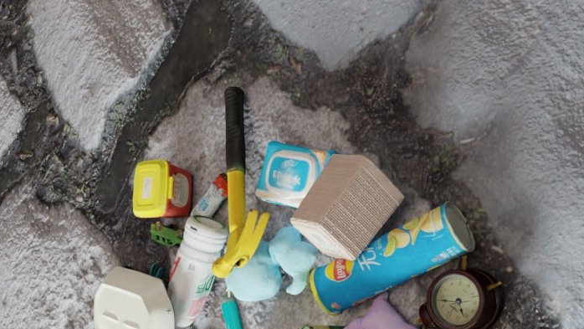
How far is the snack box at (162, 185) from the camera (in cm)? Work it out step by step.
Opposite edges: (132, 188), (192, 188)
True span parallel to the image plane ≈ 9.7 cm
Apparent span = 192 - 132 = 60 px
Focal length ≈ 770 px
Depth = focal length · true span / apparent span = 770 · 9.7 / 60 = 124.5 cm
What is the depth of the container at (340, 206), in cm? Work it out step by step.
Opposite edges: (376, 165), (314, 246)
True span parallel to the image plane ≈ 13.3 cm
Apparent span = √((376 - 314)² + (246 - 165)²) = 102 px
Depth = focal length · true span / apparent span = 770 · 13.3 / 102 = 100.4 cm
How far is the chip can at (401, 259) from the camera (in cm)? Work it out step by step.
Opposite edges: (314, 298), (466, 221)
True span parallel to the image plane ≈ 22.2 cm
Apparent span = √((466 - 314)² + (298 - 221)²) = 170 px
Depth = focal length · true span / apparent span = 770 · 22.2 / 170 = 100.6 cm
